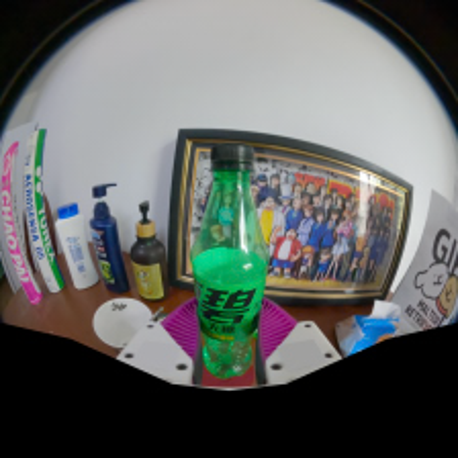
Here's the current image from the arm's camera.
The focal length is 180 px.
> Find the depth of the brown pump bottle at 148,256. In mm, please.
300
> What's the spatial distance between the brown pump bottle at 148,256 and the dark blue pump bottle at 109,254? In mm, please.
95
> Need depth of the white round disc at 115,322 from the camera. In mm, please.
204
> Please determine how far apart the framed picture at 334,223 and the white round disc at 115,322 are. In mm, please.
449
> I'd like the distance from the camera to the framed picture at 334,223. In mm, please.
336
